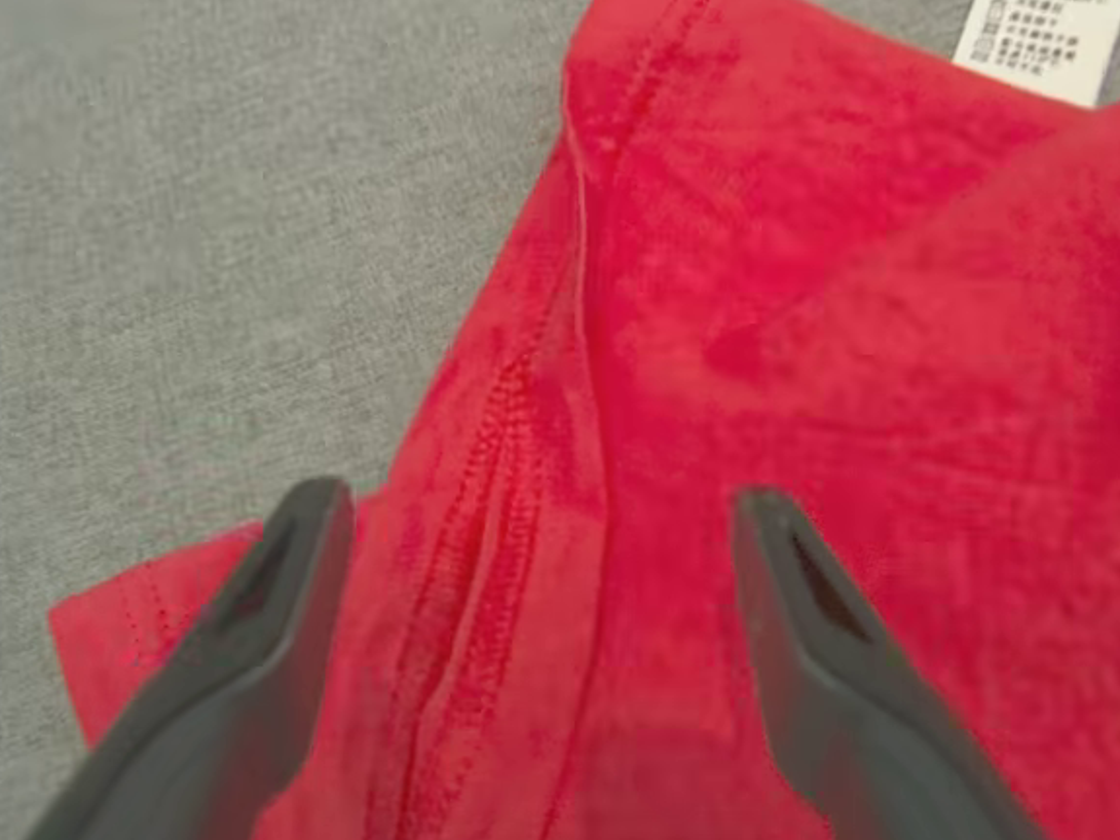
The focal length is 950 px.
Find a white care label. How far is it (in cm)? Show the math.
Location: (1035, 43)
Edge pixels: (974, 1), (1114, 44)
Size in pixels = sqrt((1114 - 974)^2 + (44 - 1)^2) = 146 px
Actual size: about 2.6 cm
Distance = focal length * actual size / size in pixels = 950 * 2.6 / 146 = 16.9 cm
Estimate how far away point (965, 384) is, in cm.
14.2
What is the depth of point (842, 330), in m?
0.150
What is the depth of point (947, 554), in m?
0.138
